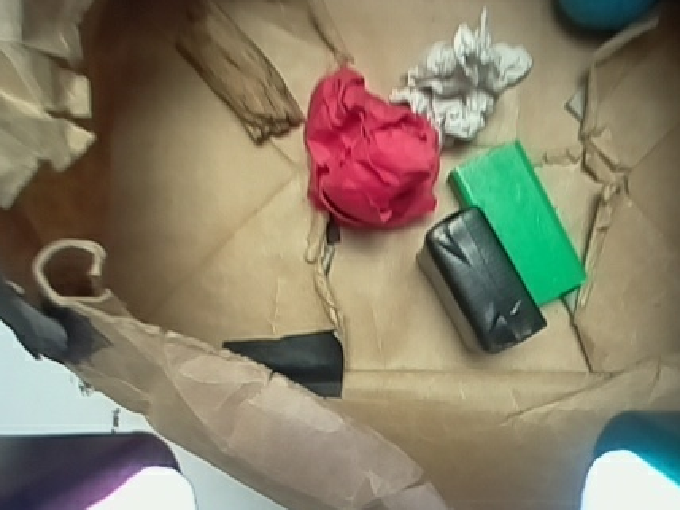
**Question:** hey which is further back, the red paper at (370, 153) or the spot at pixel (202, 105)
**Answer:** The spot at pixel (202, 105).

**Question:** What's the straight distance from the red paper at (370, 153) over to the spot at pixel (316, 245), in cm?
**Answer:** 5.4cm.

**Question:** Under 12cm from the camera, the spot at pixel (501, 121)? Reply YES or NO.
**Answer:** NO.

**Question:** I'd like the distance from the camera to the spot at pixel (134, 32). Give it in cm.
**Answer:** 21.2cm.

